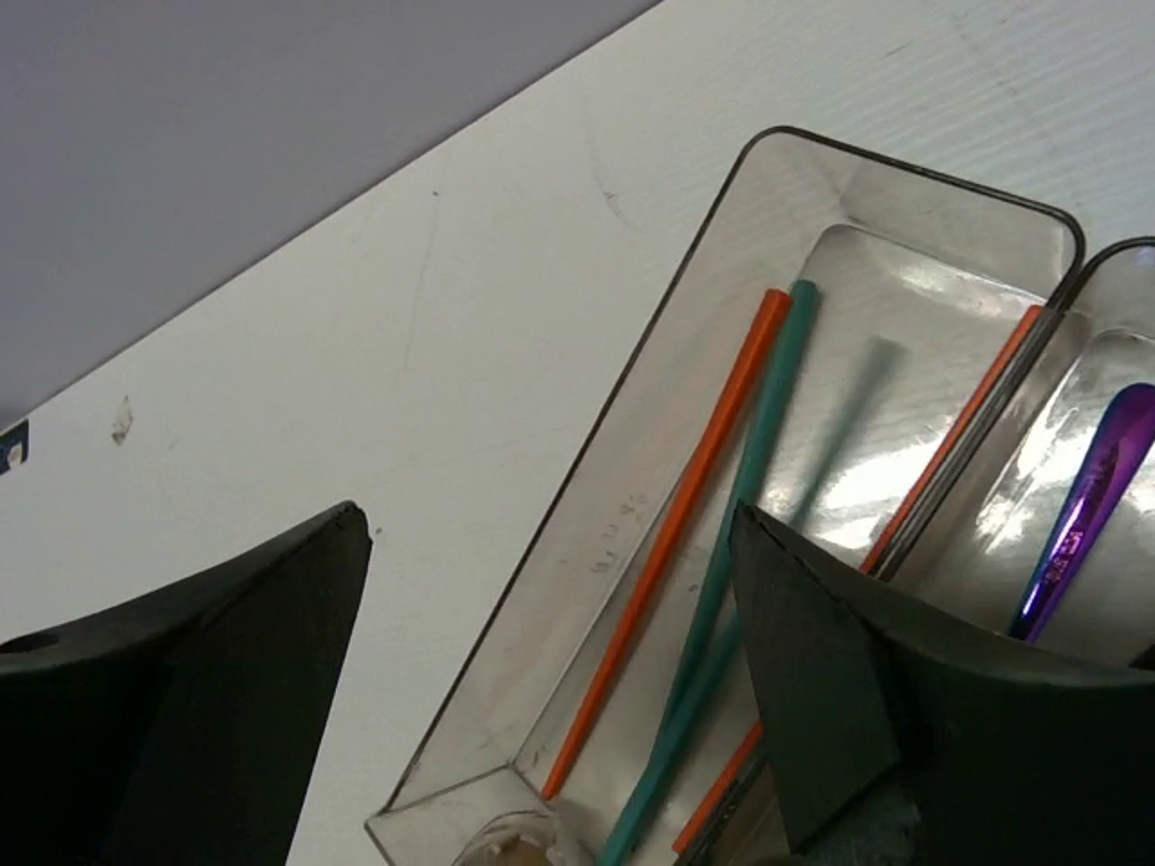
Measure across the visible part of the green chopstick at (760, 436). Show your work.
Real span ≈ 14.1 cm
Edge pixels: (676, 706), (810, 281)
Span in the image = √((810 - 676)² + (706 - 281)²) = 446 px
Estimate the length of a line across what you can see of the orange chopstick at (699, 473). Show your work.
Real span ≈ 18.7 cm
Edge pixels: (553, 796), (781, 293)
Span in the image = √((781 - 553)² + (796 - 293)²) = 552 px
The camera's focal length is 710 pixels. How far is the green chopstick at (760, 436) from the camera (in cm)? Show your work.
Depth = focal length × real span / span in the image = 710 × 14.1 / 446 = 22.4 cm
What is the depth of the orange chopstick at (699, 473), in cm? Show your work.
Depth = focal length × real span / span in the image = 710 × 18.7 / 552 = 24.1 cm
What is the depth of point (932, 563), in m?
0.192
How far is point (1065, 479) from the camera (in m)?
0.177
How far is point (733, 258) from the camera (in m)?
0.230
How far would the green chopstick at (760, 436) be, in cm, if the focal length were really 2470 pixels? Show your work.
Depth = focal length × real span / span in the image = 2470 × 14.1 / 446 = 78.1 cm
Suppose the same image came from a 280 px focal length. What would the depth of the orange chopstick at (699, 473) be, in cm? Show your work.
Depth = focal length × real span / span in the image = 280 × 18.7 / 552 = 9.5 cm
